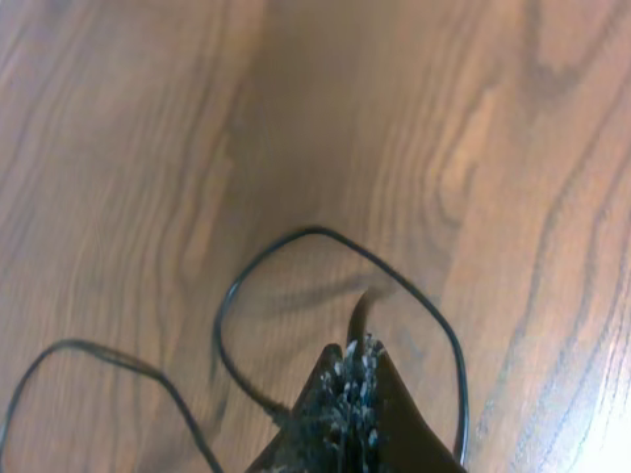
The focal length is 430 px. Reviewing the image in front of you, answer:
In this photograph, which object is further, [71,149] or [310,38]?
[71,149]

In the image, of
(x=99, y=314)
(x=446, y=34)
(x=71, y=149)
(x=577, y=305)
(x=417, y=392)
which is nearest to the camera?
(x=577, y=305)

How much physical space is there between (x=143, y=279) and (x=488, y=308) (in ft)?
0.870

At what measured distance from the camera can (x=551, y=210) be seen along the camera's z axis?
25.3 centimetres

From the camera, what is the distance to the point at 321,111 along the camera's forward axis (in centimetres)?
32.3

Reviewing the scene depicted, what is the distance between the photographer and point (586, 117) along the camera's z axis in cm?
25.4

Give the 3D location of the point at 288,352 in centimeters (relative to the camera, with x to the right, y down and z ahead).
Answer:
(-1.8, 8.1, 30.1)

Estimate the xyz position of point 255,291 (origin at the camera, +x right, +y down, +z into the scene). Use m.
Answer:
(-0.043, 0.040, 0.318)

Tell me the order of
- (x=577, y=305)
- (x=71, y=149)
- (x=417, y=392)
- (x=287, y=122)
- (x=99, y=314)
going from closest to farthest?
(x=577, y=305)
(x=417, y=392)
(x=287, y=122)
(x=99, y=314)
(x=71, y=149)

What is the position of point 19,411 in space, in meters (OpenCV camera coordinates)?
(-0.253, 0.151, 0.380)

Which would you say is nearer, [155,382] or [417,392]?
[417,392]

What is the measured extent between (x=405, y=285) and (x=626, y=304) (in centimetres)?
12.7

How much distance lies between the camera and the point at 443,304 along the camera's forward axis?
268mm

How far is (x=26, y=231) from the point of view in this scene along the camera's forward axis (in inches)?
16.33

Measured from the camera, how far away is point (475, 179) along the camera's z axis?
27.3cm

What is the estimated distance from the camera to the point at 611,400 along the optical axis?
226mm

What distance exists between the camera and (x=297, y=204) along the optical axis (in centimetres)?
31.7

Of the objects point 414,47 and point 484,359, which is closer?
point 484,359

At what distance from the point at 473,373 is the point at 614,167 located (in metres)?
0.151

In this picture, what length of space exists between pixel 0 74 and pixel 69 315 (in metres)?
0.285

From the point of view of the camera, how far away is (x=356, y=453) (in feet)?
0.217

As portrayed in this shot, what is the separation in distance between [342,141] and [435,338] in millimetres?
153

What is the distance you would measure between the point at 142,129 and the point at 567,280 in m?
0.353
